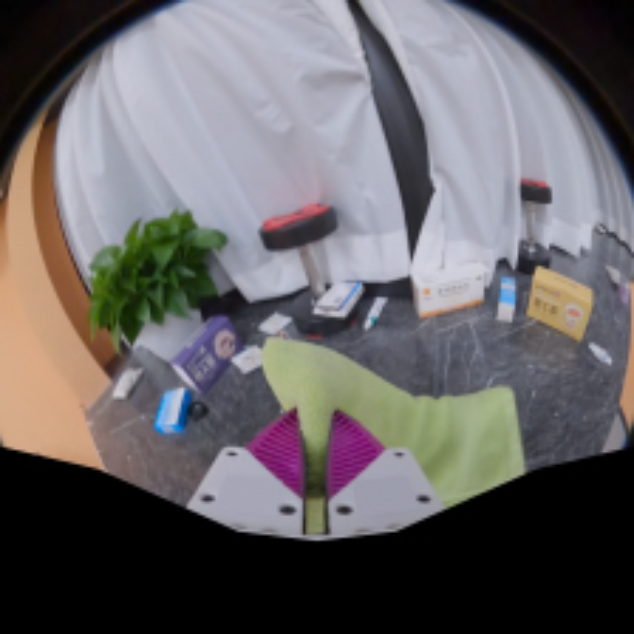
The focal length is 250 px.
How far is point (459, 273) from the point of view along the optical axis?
467mm

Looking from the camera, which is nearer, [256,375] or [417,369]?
[417,369]

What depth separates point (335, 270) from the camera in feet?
1.95

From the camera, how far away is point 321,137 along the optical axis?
354 millimetres

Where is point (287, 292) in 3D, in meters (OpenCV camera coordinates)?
(-0.083, -0.064, 0.682)

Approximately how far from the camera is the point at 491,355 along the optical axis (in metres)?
0.36

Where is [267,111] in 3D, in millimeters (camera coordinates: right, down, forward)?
(-91, -373, 327)

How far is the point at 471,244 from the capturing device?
459 millimetres

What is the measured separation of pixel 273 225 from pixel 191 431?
44.5 cm

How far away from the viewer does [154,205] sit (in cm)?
60.9

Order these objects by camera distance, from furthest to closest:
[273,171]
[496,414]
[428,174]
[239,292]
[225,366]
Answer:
[239,292], [225,366], [273,171], [428,174], [496,414]

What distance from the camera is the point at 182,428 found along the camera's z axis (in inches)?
16.59

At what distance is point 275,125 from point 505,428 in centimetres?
61.3

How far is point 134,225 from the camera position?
425mm

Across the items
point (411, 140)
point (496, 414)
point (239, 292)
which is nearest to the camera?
point (496, 414)

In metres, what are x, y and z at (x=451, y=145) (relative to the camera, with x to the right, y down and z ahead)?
(0.264, -0.335, 0.342)

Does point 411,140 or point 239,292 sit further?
point 239,292

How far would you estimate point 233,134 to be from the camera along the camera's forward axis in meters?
0.38

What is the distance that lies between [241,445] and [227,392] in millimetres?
149

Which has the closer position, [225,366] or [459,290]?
[459,290]

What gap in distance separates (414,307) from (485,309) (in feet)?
0.56

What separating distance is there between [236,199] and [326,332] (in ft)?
1.21

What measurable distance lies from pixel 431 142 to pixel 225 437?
698 millimetres
